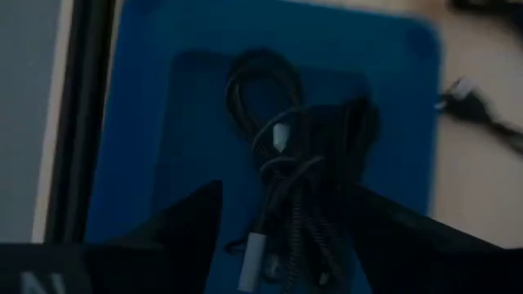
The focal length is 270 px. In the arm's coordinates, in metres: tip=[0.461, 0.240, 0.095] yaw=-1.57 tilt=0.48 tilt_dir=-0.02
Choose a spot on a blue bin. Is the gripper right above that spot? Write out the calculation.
Blue bin: at (351, 48)
Spot straight below the gripper: (279, 192)
Gap right in the image: about 0.055 m
Gap up in the image: about 0.102 m
Image right, in the arm's axes = (cos(yaw), sin(yaw)) = (cos(-1.57), sin(-1.57)) = (0.001, -1.000)
Image up, in the arm's axes = (-sin(yaw), cos(yaw)) = (1.000, 0.001)
Move = gap right * image right + gap up * image up = 0.055 * (0.001, -1.000) + 0.102 * (1.000, 0.001) = (0.102, -0.055) m
New position = tip + move = (0.461, 0.240) + (0.102, -0.055) = (0.563, 0.185) m
Length of the move = sqrt(0.102^2 + (-0.055)^2) = 0.116 m
Lined up (within 0.02 m)? 0.116 >= 0.02, so no
